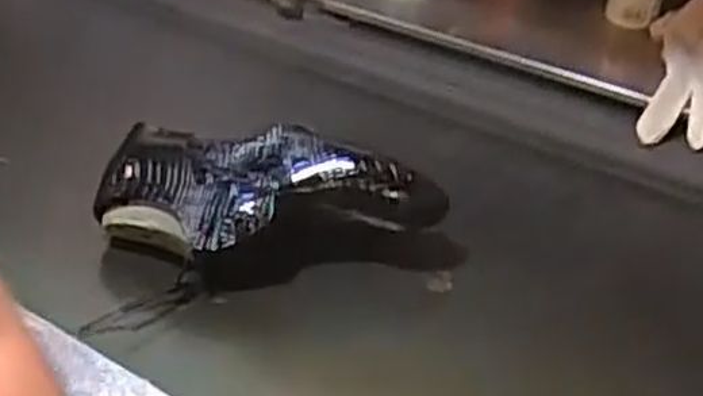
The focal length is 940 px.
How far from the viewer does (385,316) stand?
0.669 m

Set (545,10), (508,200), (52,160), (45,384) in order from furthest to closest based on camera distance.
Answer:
(52,160), (545,10), (508,200), (45,384)

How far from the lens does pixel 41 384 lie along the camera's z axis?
326 millimetres

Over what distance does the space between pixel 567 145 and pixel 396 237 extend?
23.0 cm

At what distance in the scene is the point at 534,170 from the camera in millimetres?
795

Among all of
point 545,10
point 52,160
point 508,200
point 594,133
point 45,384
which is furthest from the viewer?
point 52,160

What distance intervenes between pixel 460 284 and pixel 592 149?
0.221 metres

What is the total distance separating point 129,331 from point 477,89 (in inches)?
15.48

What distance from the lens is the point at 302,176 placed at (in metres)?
0.667

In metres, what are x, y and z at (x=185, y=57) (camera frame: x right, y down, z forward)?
(-0.176, -0.150, 0.993)

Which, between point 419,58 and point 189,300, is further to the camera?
point 419,58

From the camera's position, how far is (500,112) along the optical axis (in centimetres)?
85.4

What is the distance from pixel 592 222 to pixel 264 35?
0.394 m

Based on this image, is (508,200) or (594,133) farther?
(594,133)

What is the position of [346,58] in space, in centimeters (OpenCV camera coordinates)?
(-0.5, -13.5, 91.2)

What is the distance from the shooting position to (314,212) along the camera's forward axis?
665 mm

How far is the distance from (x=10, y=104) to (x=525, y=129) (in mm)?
665

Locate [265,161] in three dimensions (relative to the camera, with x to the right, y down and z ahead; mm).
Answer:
(-61, -26, 668)

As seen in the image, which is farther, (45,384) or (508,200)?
(508,200)

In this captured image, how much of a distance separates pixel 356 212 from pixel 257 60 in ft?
0.989

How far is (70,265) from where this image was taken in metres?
1.262

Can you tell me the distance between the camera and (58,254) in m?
1.254

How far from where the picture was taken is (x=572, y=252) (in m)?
0.722
